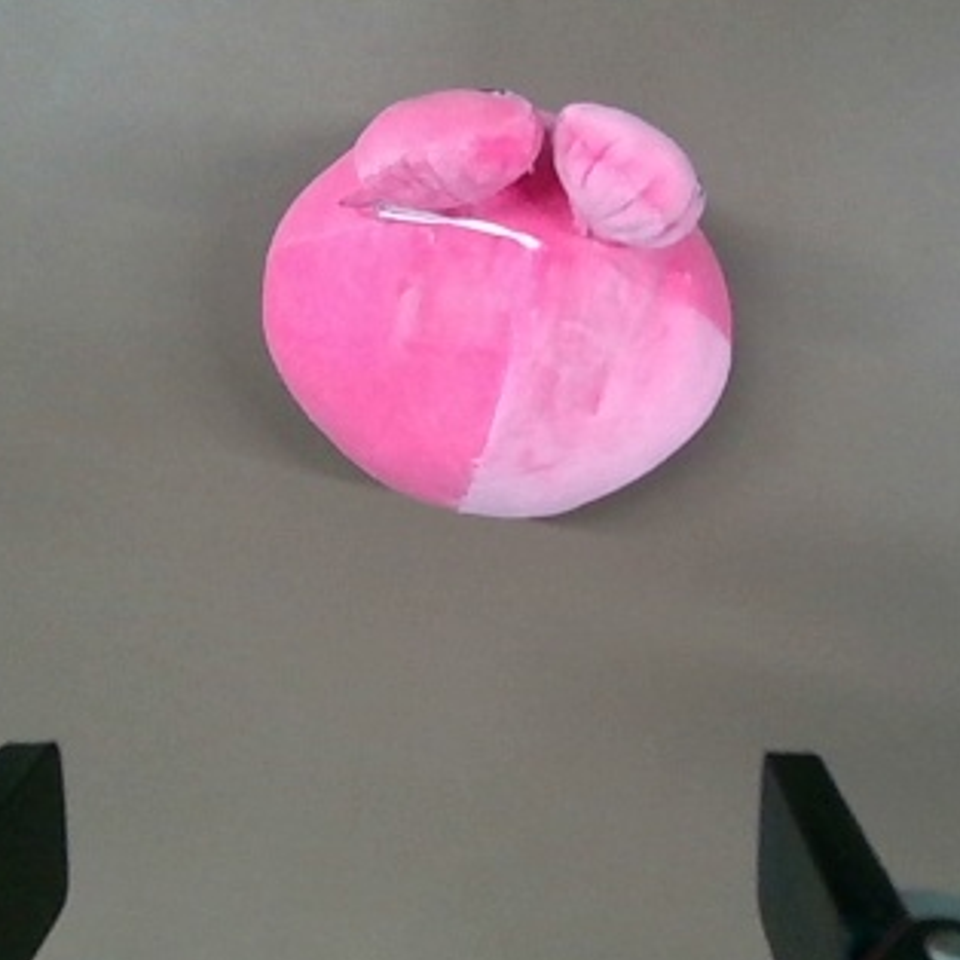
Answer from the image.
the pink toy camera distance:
0.408 metres.
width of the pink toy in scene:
0.180 metres.
